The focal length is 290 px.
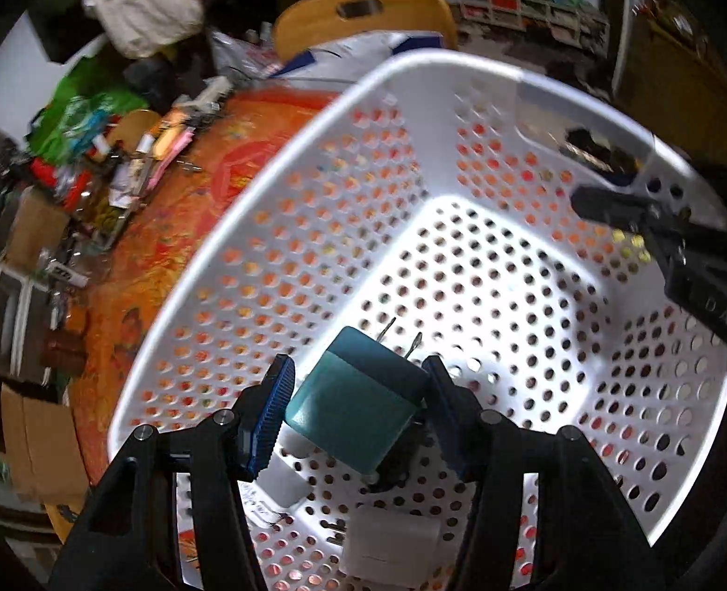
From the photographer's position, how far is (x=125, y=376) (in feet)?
0.99

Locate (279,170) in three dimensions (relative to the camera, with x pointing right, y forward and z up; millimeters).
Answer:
(-38, 119, 57)

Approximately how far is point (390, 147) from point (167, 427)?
23.0 cm

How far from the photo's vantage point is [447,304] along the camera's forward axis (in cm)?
19.3

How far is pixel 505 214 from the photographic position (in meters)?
0.19

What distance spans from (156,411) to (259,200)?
138 millimetres

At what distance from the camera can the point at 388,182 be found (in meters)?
0.18

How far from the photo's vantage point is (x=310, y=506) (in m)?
0.18

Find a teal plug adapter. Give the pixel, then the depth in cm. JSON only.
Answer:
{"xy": [356, 404], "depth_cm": 9.3}

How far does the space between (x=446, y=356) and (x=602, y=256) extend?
0.13 m

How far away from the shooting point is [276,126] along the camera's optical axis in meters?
0.35

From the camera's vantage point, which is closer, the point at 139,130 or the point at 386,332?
the point at 386,332

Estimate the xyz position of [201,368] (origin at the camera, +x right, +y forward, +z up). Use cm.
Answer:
(-9.5, 14.6, -4.3)

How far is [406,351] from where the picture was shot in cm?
19.2

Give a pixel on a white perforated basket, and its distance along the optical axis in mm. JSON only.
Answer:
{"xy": [318, 147], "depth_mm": 125}

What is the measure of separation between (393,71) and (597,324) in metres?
0.21

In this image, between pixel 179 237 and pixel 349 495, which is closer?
pixel 349 495

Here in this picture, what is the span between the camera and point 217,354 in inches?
5.94

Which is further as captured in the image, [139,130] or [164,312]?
[139,130]
